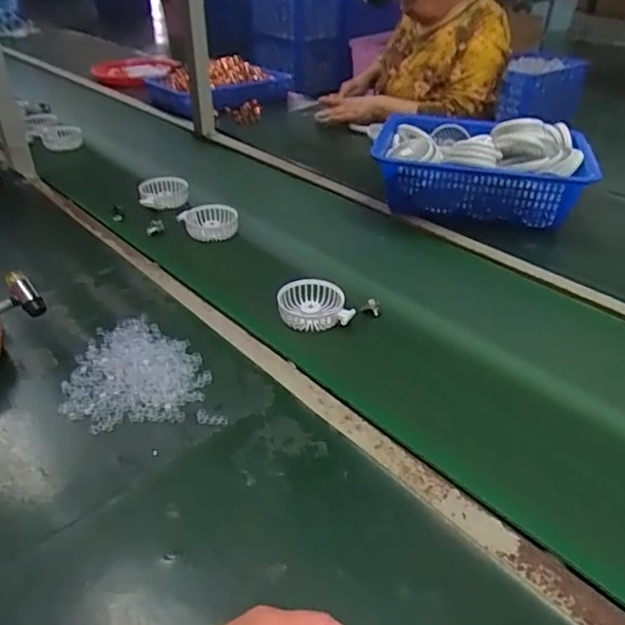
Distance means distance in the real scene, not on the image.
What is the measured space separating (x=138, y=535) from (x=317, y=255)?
0.592m

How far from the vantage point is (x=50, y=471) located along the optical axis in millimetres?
575

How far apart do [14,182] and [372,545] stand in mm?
942

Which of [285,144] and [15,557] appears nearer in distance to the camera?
[15,557]

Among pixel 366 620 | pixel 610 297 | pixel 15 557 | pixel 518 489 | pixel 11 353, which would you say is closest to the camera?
pixel 366 620

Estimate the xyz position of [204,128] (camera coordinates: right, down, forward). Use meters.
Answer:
(-0.249, -0.426, 1.322)

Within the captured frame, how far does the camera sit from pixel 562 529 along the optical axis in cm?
55.1

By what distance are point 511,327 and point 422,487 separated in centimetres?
39.5

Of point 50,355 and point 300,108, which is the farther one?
point 300,108

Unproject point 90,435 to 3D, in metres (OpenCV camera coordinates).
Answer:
(-0.234, 0.130, 0.604)

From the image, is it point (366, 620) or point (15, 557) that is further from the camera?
point (15, 557)

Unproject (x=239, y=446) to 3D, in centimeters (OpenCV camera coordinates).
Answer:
(-7.5, 13.9, 59.2)

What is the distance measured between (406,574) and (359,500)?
0.260 feet

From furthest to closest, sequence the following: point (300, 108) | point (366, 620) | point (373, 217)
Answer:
point (300, 108) > point (373, 217) > point (366, 620)

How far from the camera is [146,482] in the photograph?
1.821ft

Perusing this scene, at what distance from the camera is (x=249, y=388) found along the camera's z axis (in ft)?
2.155

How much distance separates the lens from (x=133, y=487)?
1.809ft

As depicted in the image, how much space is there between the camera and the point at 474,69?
1247 millimetres

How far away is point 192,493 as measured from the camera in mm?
544

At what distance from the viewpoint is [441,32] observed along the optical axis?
51.40 inches

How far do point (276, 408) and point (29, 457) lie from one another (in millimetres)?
260

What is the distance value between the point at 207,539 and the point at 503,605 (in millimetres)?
254

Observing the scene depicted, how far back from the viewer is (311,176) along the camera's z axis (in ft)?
3.742
